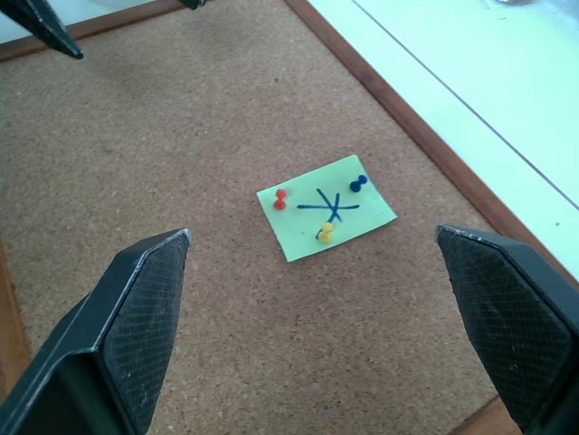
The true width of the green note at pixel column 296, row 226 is 0.074 m.
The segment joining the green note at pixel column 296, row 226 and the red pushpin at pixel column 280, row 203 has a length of 0.018 m.
